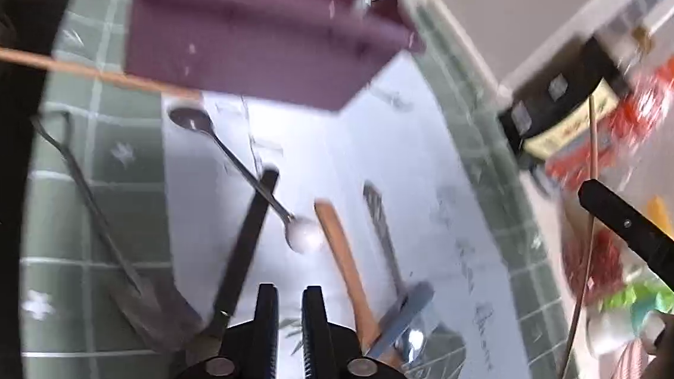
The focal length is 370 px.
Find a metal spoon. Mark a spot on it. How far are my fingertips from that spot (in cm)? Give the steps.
Where the fingertips would meet: pixel (286, 293), depth ≈ 13.1 cm
Metal spoon: pixel (303, 232), depth ≈ 23.9 cm
Forward = object depth - fingertip depth = 23.9 - 13.1 = 10.8 cm
Right of the fingertips ≈ 1.1 cm
Down from the fingertips ≈ -1.2 cm
Distance = √(forward² + right² + down²) = √(10.8² + 1.1² + (-1.2)²) = 10.9 cm
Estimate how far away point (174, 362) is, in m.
0.168
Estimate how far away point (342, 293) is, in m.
0.229
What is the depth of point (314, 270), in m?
0.229
